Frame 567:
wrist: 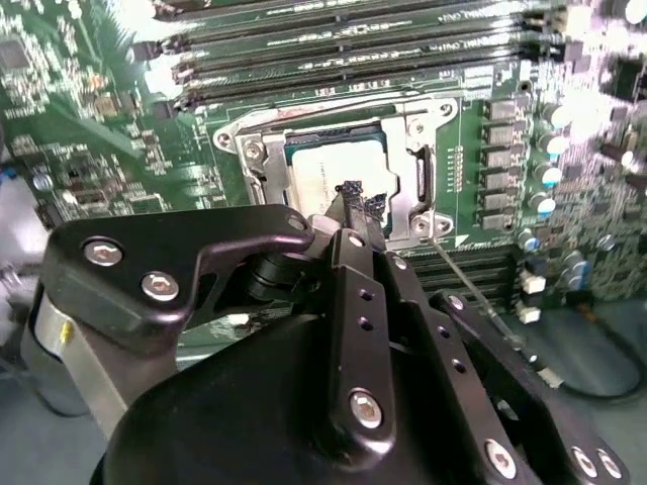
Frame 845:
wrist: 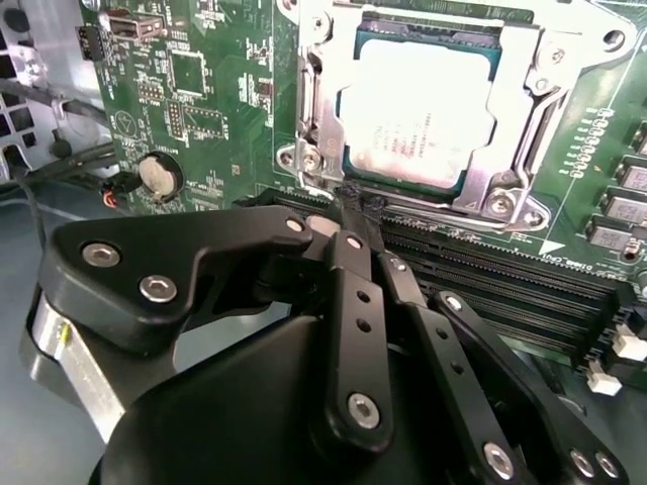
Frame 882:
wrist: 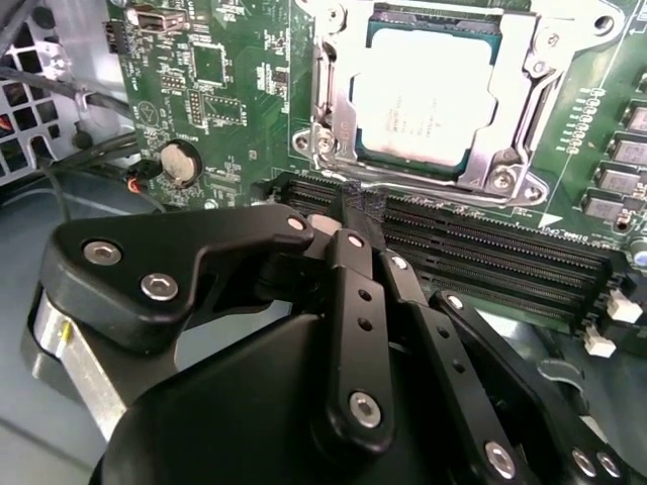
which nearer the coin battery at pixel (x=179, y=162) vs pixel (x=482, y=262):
Pixel (x=482, y=262).
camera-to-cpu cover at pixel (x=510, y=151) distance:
5.5 in.
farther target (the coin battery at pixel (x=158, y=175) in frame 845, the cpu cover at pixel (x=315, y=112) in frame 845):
The coin battery.
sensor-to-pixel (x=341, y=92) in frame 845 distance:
5.2 in.
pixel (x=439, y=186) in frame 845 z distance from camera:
5.4 in.
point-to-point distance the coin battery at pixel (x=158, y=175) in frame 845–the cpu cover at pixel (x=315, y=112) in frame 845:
3.5 in.
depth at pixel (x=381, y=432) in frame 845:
2.4 in.
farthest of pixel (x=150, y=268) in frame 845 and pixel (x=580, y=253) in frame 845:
Pixel (x=580, y=253) in frame 845.
